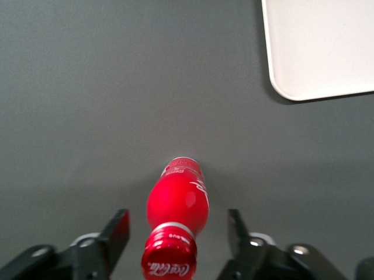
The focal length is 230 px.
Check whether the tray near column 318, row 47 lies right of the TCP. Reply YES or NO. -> YES
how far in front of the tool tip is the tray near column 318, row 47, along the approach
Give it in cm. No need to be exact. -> 14 cm
